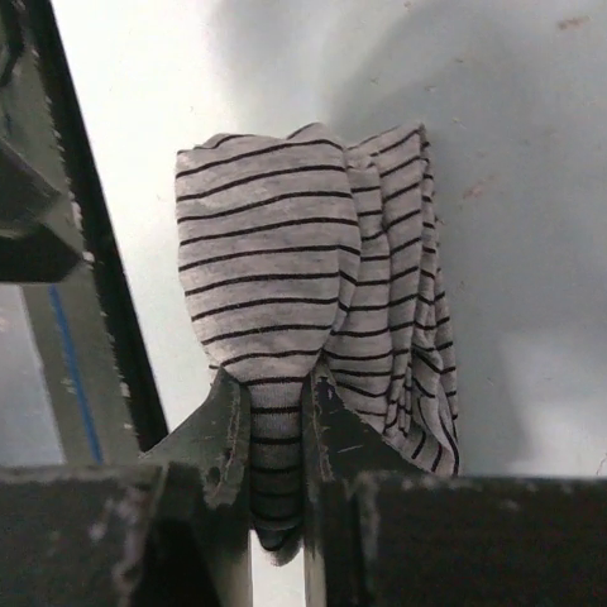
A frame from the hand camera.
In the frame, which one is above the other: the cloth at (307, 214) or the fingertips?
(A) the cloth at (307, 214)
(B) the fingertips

A

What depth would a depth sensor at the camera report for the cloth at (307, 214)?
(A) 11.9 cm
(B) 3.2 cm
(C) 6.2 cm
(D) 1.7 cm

A

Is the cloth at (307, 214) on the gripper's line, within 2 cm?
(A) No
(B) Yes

A

